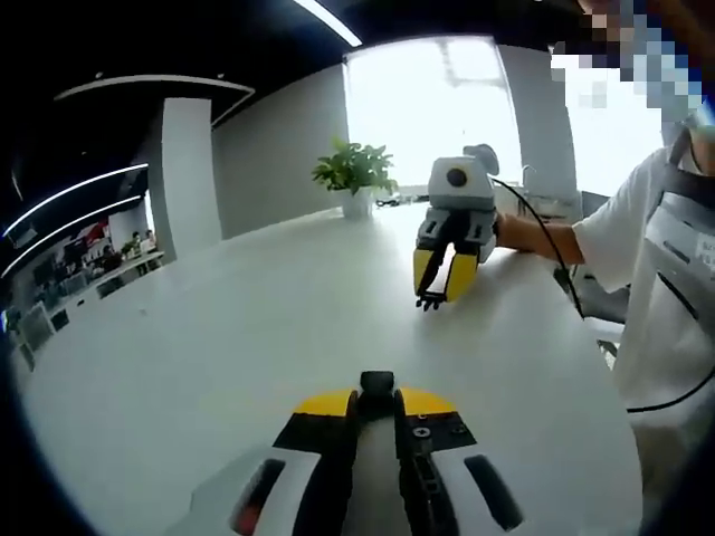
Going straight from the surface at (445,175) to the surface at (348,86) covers 9.2ft.
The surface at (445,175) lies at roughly 0.8ft from the camera.
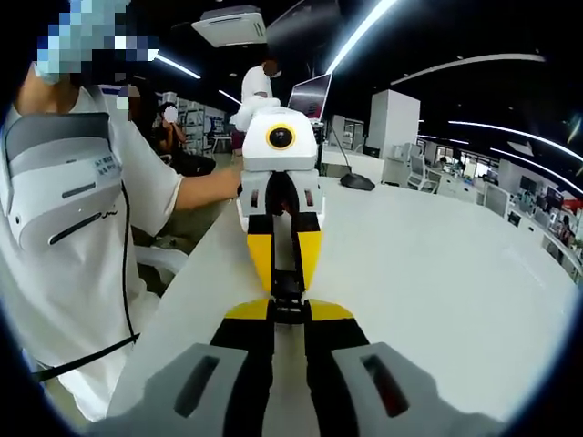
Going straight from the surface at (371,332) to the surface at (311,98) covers 2.9ft.
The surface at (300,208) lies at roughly 0.6ft from the camera.
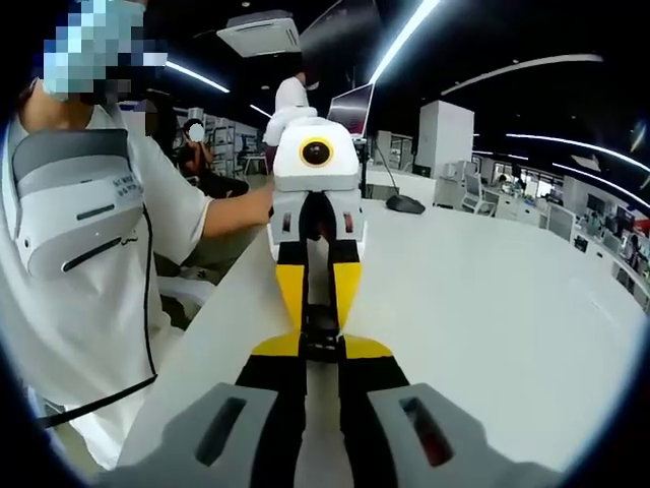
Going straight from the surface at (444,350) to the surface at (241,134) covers 21.6ft.
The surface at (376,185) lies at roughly 6.5ft from the camera.
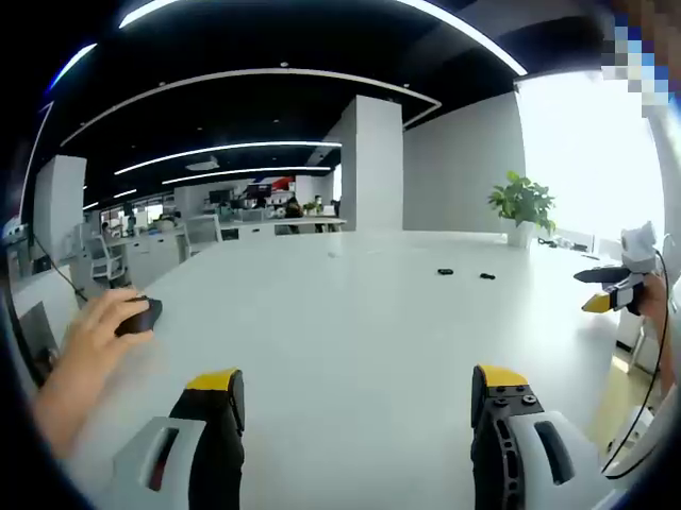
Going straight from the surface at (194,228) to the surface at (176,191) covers 11.6ft.
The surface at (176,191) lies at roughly 13.6ft from the camera.
